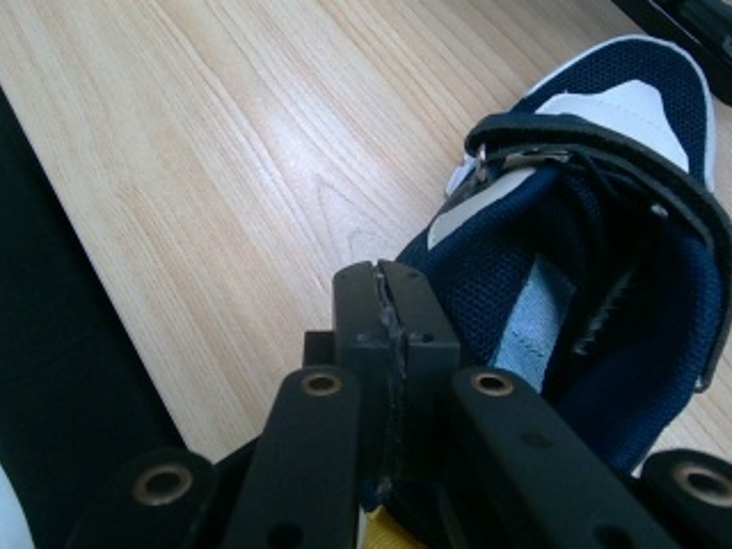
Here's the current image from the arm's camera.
point x=245, y=303 camera depth (millimetres): 199
point x=200, y=24 distance from viewpoint (millimetres): 245
point x=200, y=24 distance from point x=158, y=277 (millimetres): 135
point x=627, y=364 observed depth (millimetres): 119
closest to lens, point x=325, y=293 or point x=17, y=255: point x=325, y=293
Euclidean point x=245, y=303–point x=325, y=293 (millimetres): 33
sensor-to-point x=207, y=440 distance (millimetres): 181
camera depth of point x=158, y=277 (millimetres): 200
